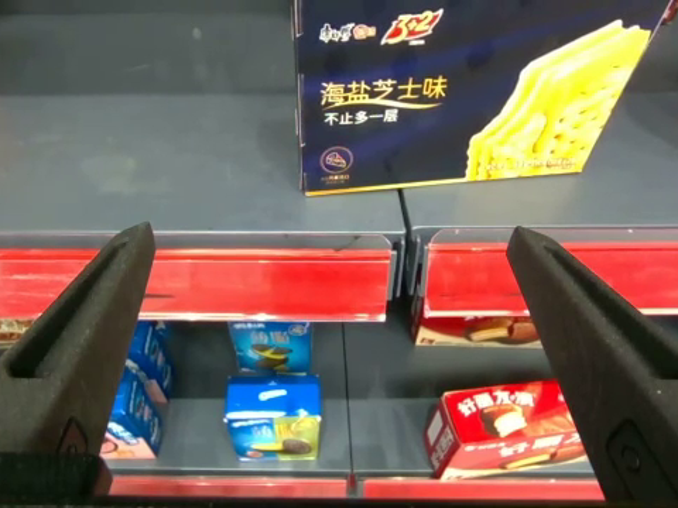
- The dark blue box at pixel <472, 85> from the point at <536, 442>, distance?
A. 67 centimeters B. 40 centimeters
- B
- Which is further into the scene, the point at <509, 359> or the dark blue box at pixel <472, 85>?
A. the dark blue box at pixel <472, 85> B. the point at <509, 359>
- B
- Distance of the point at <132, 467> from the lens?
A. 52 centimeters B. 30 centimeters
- A
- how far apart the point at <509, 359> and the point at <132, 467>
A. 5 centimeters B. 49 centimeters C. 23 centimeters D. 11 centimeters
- B
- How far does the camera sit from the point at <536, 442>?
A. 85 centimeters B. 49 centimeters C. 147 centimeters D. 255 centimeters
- B
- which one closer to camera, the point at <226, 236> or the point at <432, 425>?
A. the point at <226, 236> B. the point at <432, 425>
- A
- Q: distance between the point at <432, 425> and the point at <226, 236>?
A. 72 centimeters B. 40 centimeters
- B
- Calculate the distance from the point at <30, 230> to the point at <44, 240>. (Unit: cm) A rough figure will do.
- 1 centimeter.
